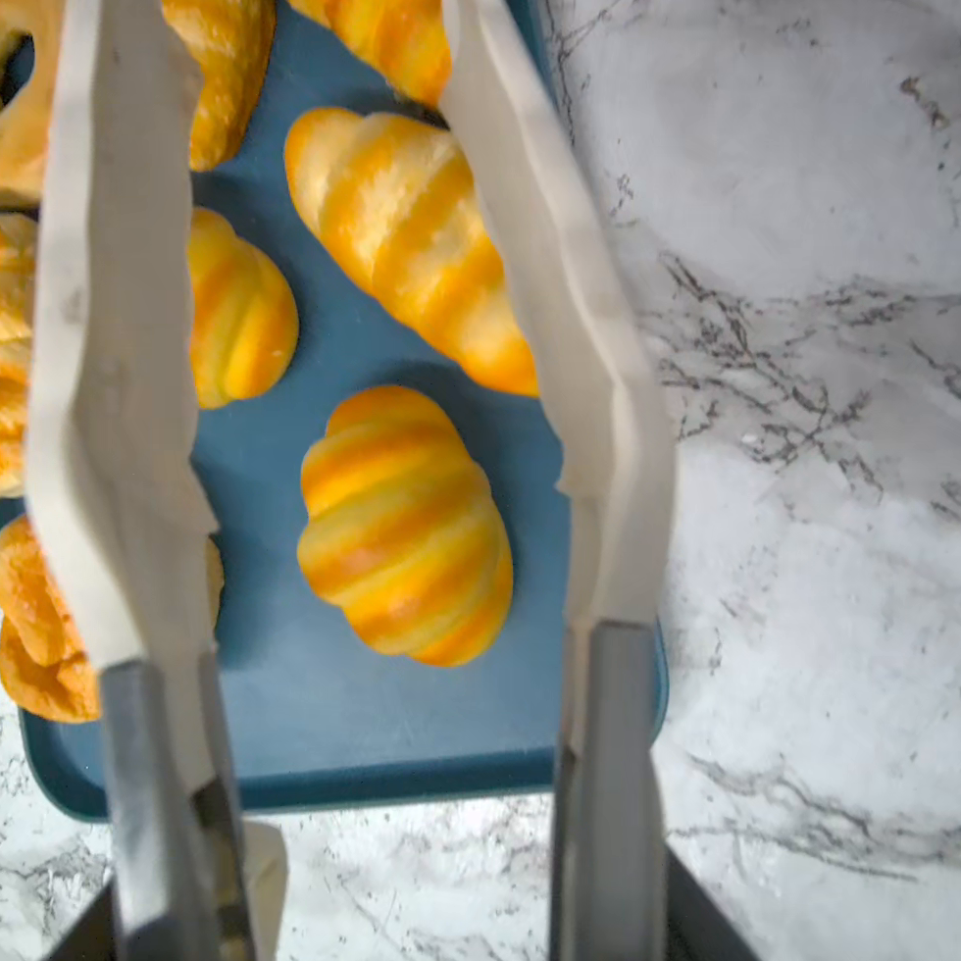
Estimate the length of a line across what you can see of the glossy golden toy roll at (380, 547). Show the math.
True size ~ 6.5 cm
Endpoints: (315, 591), (485, 479)
Size in pixels = sqrt((485 - 315)**2 + (591 - 479)**2) = 204 px
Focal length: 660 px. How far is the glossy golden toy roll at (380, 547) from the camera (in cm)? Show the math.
Depth = focal length * true size / size in pixels = 660 * 6.5 / 204 = 21.0 cm
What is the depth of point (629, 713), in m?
0.07
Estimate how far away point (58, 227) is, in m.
0.07
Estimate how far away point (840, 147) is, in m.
0.21
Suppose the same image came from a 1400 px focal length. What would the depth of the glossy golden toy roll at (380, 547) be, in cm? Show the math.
Depth = focal length * true size / size in pixels = 1400 * 6.5 / 204 = 44.6 cm
